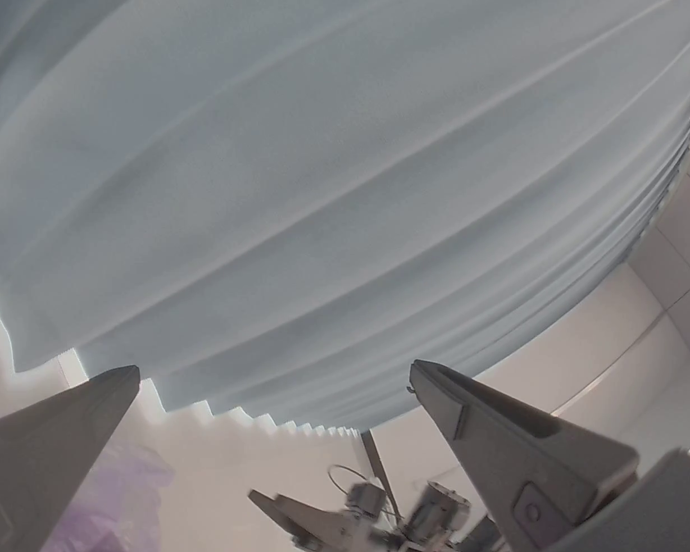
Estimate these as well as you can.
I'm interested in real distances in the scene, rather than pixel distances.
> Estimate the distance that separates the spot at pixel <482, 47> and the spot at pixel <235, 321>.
440 mm
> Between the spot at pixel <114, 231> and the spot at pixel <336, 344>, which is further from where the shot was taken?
The spot at pixel <336, 344>
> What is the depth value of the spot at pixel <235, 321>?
392 mm
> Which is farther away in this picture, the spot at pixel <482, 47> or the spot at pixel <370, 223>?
The spot at pixel <370, 223>
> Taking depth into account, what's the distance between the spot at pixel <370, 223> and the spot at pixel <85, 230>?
354 mm
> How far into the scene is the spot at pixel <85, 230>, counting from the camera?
248 mm
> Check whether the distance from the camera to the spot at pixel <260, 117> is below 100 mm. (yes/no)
No
